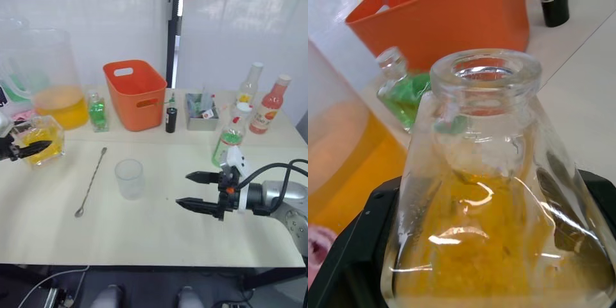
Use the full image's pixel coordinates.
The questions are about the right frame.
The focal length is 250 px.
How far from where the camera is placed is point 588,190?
7.0 cm

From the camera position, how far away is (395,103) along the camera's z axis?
1.001ft

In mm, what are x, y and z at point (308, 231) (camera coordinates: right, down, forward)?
(-165, 83, 266)

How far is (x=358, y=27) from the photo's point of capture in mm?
343

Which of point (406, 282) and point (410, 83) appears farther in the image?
point (410, 83)

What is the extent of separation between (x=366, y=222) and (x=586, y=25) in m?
0.43

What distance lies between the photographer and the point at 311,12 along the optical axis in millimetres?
583

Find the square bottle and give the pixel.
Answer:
(500, 212)

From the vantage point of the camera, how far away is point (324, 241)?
26.7 centimetres

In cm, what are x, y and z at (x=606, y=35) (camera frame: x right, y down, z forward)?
(19.8, -16.2, 34.1)

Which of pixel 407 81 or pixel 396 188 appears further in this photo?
pixel 407 81

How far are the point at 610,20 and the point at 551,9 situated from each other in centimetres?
8.5

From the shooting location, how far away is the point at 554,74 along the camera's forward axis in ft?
1.10

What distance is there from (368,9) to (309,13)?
277 mm

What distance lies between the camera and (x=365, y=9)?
0.41m

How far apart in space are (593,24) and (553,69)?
0.10 m

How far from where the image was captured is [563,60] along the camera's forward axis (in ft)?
1.14
